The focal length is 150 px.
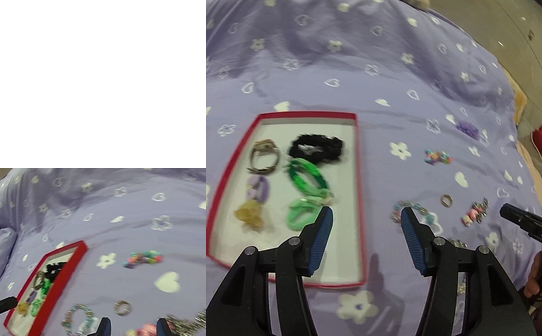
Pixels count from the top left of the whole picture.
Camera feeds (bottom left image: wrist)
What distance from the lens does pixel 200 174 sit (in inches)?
13.62

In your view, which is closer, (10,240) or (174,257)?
(174,257)

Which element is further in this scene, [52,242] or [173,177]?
[52,242]

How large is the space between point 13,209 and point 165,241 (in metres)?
0.838

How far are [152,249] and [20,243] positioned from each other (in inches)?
30.72

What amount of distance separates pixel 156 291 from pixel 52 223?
56.0 cm

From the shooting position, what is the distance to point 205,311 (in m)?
0.139

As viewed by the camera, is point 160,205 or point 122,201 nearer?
point 160,205

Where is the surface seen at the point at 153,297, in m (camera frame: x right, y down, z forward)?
(0.071, 0.064, 0.198)

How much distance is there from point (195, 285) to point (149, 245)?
5.14 inches

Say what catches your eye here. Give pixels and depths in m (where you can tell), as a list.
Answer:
- beaded bracelet (78,322)
- lavender bedspread (201,176): 0.347 m
- pink charm clip (141,333): 0.159 m

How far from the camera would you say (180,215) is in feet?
0.985

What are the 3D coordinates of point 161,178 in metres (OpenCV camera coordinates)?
(0.177, -0.252, 0.428)

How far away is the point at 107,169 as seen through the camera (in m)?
0.514

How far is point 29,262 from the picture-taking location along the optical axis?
23.02 inches

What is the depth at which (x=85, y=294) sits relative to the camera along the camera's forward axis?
0.275m

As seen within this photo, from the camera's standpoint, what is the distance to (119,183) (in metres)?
0.509

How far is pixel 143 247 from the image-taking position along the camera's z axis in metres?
0.288
